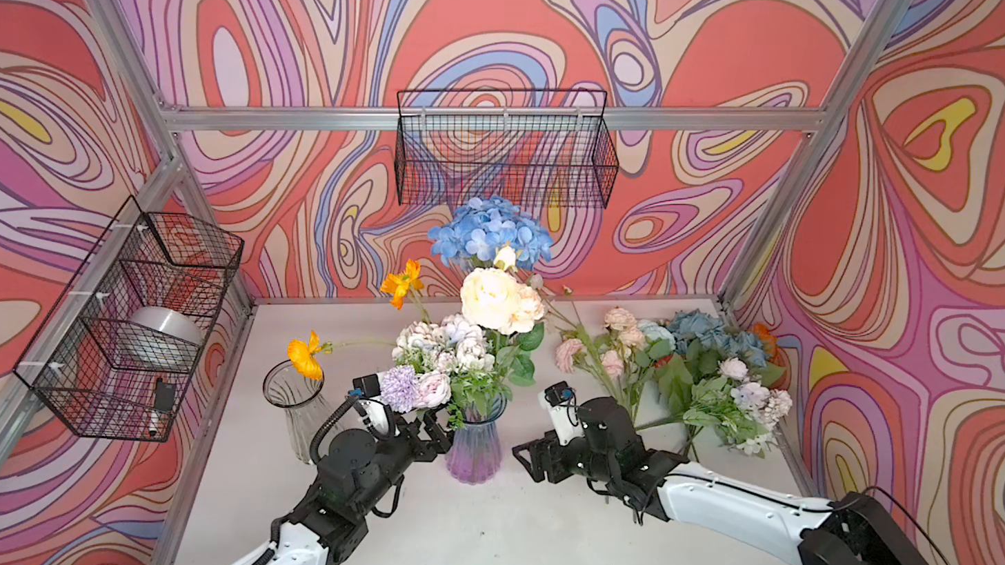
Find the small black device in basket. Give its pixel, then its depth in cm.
(166, 391), 74.6 cm
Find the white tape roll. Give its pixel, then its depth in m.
(165, 320), 0.756 m
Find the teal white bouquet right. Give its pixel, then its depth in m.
(715, 377), 0.980 m
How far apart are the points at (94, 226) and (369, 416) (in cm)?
51.7
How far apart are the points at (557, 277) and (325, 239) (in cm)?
55.9
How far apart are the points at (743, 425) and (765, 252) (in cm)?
46.2
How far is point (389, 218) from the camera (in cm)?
111.0
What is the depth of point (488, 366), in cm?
71.9
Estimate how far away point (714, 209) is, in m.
1.12
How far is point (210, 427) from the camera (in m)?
1.06
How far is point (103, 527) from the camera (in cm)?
77.8
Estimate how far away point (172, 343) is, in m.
0.72
